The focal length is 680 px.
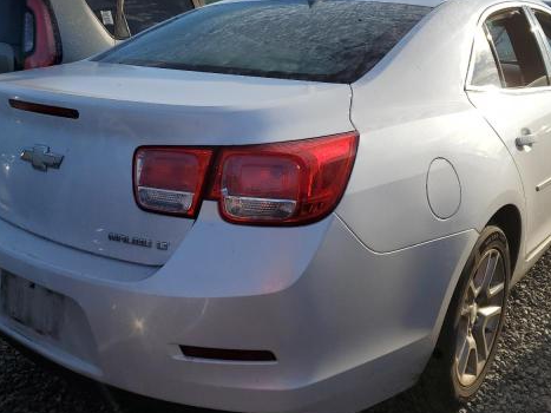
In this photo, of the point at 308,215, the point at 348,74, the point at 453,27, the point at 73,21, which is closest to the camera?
the point at 308,215

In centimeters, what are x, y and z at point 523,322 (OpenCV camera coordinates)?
(117, 55, 318)

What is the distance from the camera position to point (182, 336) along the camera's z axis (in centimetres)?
174

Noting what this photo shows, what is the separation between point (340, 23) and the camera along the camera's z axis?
2.57 metres

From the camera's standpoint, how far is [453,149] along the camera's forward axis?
2.15m

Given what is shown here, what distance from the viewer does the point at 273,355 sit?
68.6 inches

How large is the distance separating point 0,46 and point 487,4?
3418 mm

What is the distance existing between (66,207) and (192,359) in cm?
57

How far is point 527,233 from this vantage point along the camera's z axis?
2.82 m

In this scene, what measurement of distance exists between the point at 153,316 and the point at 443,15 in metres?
1.58

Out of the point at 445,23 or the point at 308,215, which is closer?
the point at 308,215

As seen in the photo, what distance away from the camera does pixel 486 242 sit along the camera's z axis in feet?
7.73

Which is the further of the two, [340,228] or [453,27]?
[453,27]

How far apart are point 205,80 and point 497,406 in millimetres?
1612

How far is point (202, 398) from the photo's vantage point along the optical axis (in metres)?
1.80

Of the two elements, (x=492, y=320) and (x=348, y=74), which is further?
(x=492, y=320)

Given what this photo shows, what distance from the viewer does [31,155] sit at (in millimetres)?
2019

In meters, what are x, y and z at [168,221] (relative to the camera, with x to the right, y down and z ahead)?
(-0.28, 0.04, 1.76)

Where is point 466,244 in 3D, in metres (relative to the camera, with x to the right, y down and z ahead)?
(0.61, 0.12, 2.14)

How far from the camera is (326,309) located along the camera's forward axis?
68.8 inches

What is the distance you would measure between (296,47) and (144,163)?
2.89 feet

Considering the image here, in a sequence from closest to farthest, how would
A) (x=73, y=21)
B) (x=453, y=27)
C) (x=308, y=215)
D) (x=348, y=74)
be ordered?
(x=308, y=215) < (x=348, y=74) < (x=453, y=27) < (x=73, y=21)

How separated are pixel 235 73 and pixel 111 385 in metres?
1.06
